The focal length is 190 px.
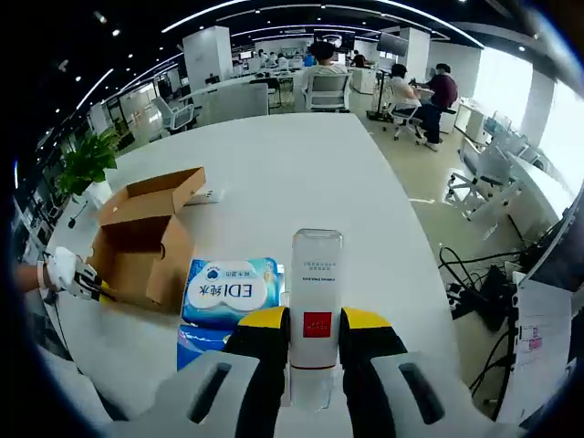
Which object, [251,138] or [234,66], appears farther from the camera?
[234,66]

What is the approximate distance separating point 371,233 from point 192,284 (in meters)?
0.323

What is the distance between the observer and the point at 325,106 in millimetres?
2060

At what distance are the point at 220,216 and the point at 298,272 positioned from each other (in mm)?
351

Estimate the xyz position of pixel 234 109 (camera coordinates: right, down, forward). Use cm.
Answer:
(-44.1, -72.8, 100.7)

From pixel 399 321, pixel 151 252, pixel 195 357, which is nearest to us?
pixel 195 357

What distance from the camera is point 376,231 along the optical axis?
0.361m

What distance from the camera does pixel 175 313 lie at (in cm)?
25.6

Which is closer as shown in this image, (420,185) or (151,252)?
(151,252)

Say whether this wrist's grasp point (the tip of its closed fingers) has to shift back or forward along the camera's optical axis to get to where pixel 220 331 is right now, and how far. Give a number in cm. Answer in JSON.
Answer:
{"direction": "forward", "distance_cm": 6.9}

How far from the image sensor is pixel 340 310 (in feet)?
0.333

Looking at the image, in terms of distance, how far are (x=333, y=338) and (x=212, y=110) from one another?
1364mm

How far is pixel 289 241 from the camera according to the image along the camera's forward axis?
1.161 ft

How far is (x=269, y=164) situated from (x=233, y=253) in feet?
0.964

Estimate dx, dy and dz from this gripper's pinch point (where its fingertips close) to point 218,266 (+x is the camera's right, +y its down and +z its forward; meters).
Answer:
(-0.130, 0.005, 0.119)

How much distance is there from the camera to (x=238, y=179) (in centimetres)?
48.9

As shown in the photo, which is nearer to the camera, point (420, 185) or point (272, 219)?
point (272, 219)

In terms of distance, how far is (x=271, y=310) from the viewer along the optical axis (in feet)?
0.329

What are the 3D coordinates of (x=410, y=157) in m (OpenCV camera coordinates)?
(1.523, -0.953, 2.344)

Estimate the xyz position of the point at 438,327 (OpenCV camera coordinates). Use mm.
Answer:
(221, 170, 225)

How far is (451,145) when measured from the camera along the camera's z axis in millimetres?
2755

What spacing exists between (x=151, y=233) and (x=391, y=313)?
473 mm

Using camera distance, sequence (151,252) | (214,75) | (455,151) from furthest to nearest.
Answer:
(214,75)
(455,151)
(151,252)

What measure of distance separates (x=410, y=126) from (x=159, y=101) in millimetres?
3876

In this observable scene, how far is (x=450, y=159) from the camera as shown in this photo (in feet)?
7.798

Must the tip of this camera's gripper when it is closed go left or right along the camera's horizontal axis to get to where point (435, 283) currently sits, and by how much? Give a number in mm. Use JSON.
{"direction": "right", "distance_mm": 228}

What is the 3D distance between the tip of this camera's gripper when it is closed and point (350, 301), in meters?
0.172
